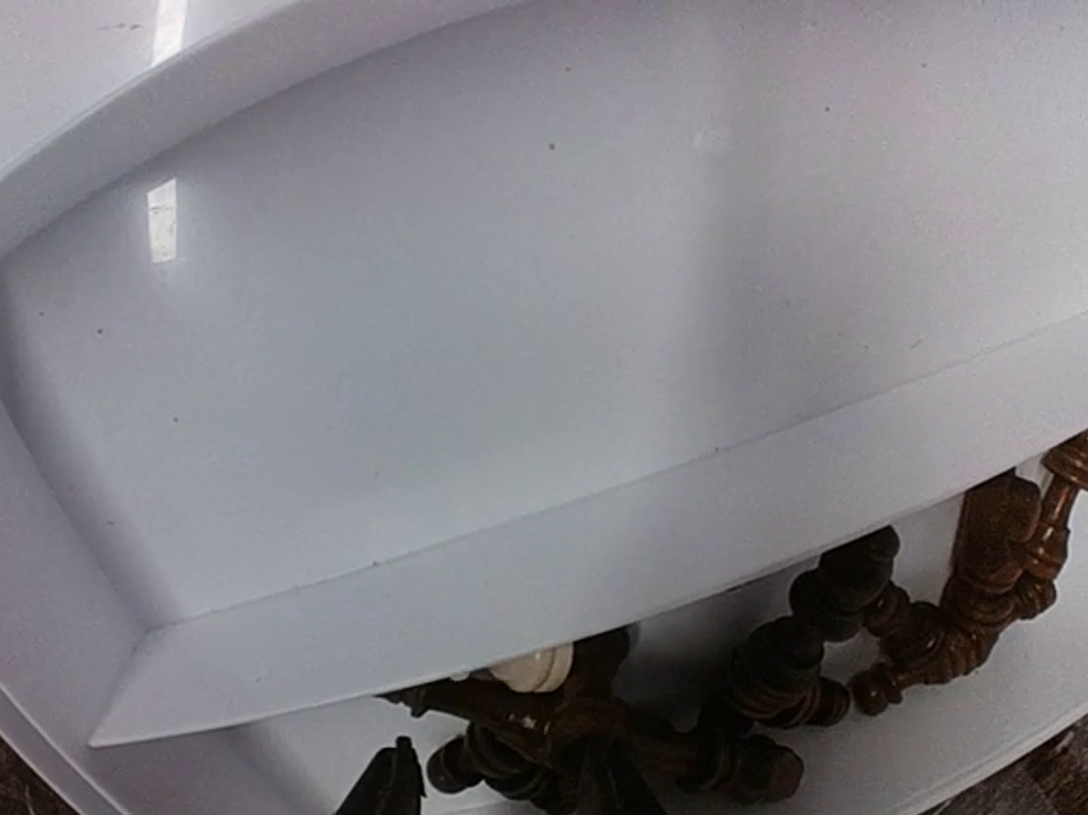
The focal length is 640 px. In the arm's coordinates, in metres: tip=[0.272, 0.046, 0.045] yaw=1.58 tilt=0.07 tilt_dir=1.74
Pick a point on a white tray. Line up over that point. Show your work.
White tray: pixel (477, 337)
Spot straight below the gripper: (494, 717)
Gap right in the picture ~ 0.000 m
Gap up in the picture ~ 0.062 m
Picture right, in the arm's axes = (cos(yaw), sin(yaw)) = (cos(1.58), sin(1.58)) = (-0.009, 1.000)
Picture up, in the arm's axes = (-sin(yaw), cos(yaw)) = (-1.000, -0.009)
Move = gap right * picture right + gap up * picture up = 0.000 * (-0.009, 1.000) + 0.062 * (-1.000, -0.009) = (-0.062, -0.001) m
Target = tip + move = (0.272, 0.046) + (-0.062, -0.001) = (0.210, 0.045) m
Distance to move = sqrt((-0.062)**2 + (-0.001)**2) = 0.062 m
Lined up before the move (within 0.02 m)? 0.062 >= 0.02, so no
